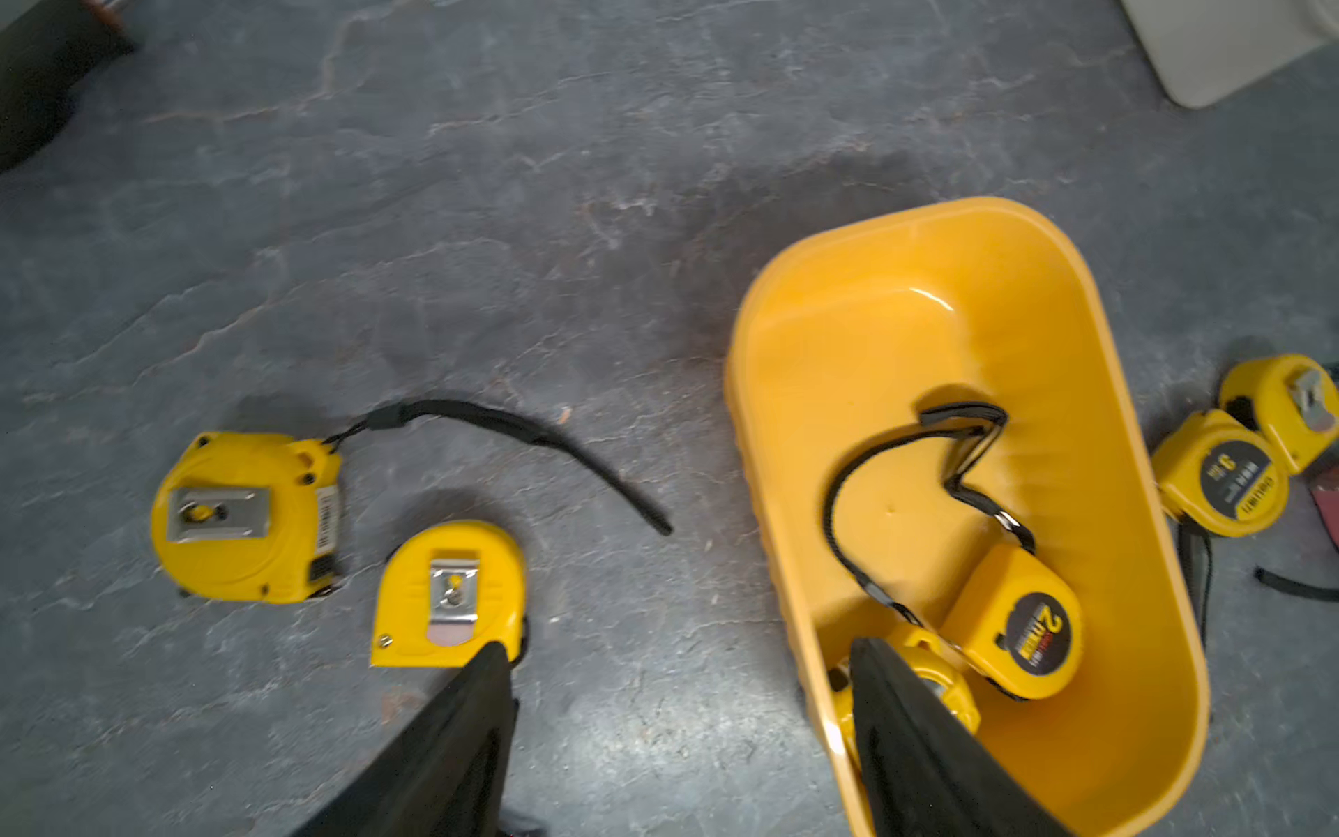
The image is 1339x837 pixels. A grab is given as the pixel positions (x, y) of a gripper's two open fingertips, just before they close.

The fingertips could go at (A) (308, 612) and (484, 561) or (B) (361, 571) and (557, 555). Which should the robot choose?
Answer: B

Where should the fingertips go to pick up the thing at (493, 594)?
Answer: [[367, 603], [548, 568]]

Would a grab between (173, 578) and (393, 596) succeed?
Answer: No

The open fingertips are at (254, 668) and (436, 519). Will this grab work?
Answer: No

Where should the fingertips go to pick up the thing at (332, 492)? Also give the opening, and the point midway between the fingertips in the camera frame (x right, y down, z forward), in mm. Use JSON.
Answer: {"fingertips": [[145, 512], [370, 522]], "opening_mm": 86, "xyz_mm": [-176, 44, 199]}

